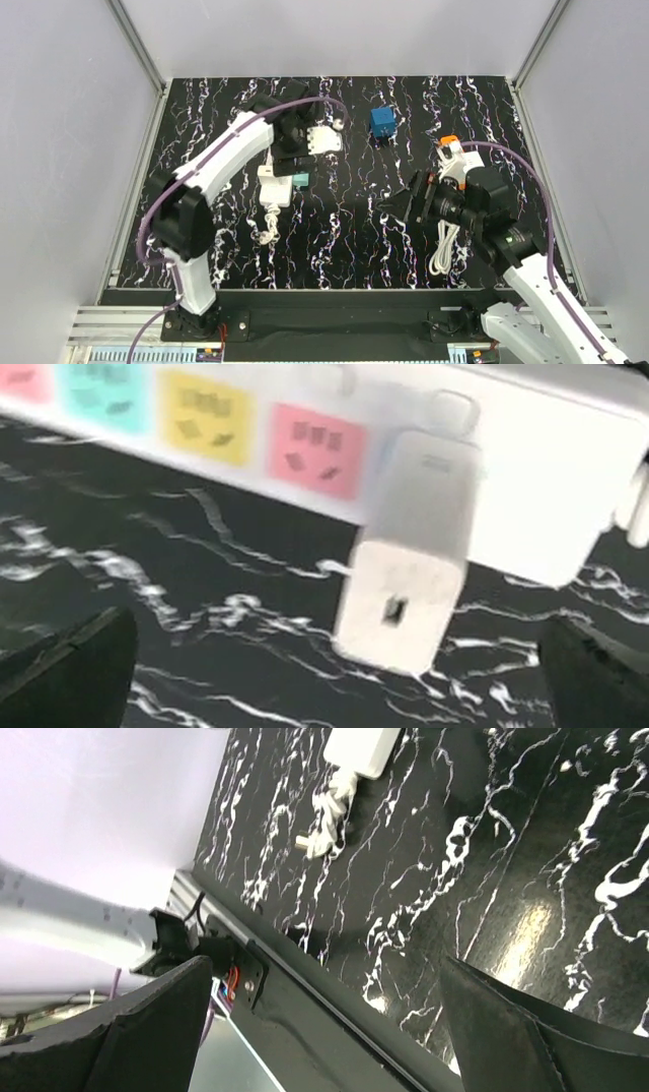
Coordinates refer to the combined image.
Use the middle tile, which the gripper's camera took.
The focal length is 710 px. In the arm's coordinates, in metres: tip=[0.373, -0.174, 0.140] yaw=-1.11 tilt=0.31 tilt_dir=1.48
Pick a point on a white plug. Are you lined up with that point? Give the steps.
White plug: pixel (409, 553)
Spot straight below the gripper: (429, 400)
Gap right in the image: about 0.006 m (measured parallel to the ground, though from here the point appears left of the landing spot)
Gap up in the image: about -0.017 m
Image right, in the arm's axes = (cos(yaw), sin(yaw)) = (cos(-1.11), sin(-1.11)) = (0.445, -0.896)
Image up, in the arm's axes = (-sin(yaw), cos(yaw)) = (0.896, 0.445)
Move = gap right * image right + gap up * image up = 0.006 * (0.445, -0.896) + (-0.017) * (0.896, 0.445) = (-0.013, -0.013) m
Goal = tip + move = (0.373, -0.174) + (-0.013, -0.013) = (0.360, -0.187) m
Distance to move = sqrt((-0.013)^2 + (-0.013)^2) = 0.018 m
Lined up (within 0.02 m)? 0.018 < 0.02, so yes
